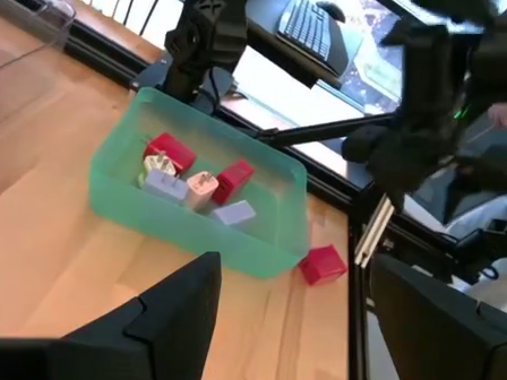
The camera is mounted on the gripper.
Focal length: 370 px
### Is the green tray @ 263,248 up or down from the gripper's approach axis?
down

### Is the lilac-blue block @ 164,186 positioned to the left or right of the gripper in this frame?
left

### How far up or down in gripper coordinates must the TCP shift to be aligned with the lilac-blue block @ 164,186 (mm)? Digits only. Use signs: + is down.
62

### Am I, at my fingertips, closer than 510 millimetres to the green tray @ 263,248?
yes

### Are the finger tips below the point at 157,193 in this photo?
yes

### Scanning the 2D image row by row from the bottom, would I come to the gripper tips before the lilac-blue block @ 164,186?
yes

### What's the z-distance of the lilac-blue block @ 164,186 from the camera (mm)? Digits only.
403

